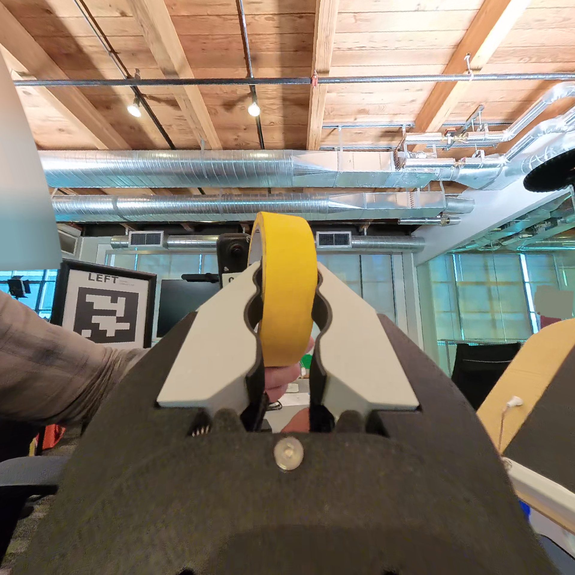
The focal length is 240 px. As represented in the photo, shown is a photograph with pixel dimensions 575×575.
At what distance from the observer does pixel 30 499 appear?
56.49 inches

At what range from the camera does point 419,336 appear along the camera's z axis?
15.653ft

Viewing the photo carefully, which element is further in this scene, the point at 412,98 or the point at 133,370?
the point at 412,98

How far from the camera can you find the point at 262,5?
1.837 m

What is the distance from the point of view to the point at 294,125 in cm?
289.7

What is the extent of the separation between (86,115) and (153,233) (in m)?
2.332

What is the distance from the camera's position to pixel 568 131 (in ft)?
7.015

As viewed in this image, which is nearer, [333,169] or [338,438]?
[338,438]

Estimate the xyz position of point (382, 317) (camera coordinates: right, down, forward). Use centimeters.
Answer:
(3.6, 1.1, 9.1)

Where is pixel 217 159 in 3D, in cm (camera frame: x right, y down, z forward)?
(-79.1, -143.8, 271.7)

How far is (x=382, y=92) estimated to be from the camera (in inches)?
97.91

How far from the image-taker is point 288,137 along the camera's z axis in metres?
3.084

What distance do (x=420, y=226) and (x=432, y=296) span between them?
1.447 metres

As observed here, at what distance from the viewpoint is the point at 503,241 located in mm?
4521

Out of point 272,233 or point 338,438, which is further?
point 272,233

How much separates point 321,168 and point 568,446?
2954 millimetres

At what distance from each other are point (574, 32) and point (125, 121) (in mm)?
4371
